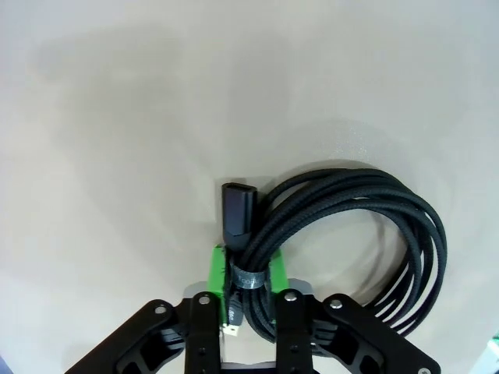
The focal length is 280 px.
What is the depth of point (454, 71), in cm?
12.2
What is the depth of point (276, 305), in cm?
10.2
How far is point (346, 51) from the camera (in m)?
0.12
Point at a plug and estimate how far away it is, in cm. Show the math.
Pixel: (235, 209)
Edge pixels: (239, 184), (239, 250)
Apparent span = 250 - 184 = 66 px
Actual span: about 3.2 cm
Depth = focal length * actual span / apparent span = 280 * 3.2 / 66 = 13.6 cm
